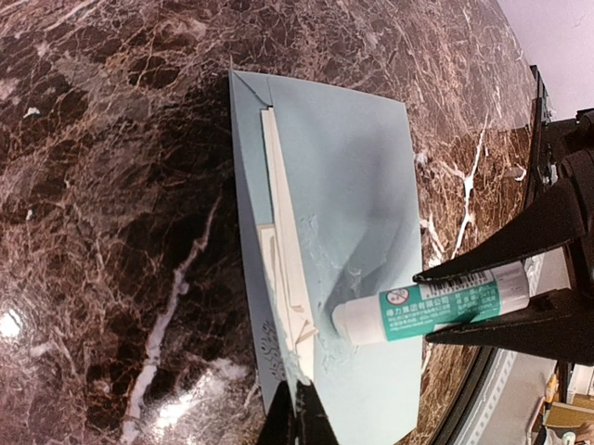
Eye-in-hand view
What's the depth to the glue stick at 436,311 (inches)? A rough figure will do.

Around 5 in.

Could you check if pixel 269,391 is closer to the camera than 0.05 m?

No.

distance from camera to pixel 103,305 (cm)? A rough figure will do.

Around 9 cm.

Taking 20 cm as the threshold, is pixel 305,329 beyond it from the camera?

No.

